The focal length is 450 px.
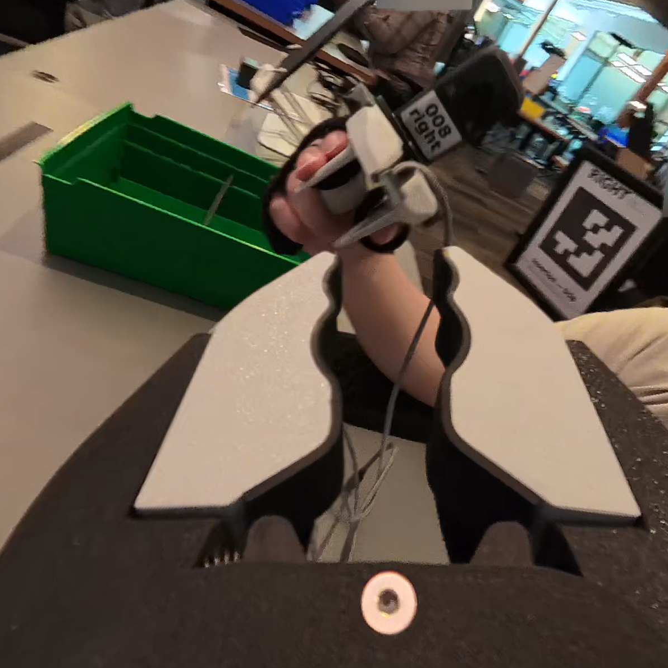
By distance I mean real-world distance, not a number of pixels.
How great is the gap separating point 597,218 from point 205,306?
2.346ft

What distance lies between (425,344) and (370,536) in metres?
0.192

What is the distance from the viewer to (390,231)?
0.841 feet

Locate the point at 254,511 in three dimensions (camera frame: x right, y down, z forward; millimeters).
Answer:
(-10, 24, 69)

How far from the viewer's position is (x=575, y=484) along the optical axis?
6.4 centimetres

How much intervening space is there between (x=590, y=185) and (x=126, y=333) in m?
0.815

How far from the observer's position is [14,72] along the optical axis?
0.702m

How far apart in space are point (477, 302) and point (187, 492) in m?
0.068

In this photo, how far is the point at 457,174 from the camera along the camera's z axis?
3998 mm

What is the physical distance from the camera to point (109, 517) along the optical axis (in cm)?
6.8

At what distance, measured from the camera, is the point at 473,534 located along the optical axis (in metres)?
0.421

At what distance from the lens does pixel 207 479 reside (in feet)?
0.235

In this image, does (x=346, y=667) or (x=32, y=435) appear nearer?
(x=346, y=667)

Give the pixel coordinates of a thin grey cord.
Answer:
(406, 365)

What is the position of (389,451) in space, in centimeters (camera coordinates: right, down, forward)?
(6.3, 11.9, 48.6)

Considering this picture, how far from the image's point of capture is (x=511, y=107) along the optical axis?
0.271 metres

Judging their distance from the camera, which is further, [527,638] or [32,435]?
[32,435]
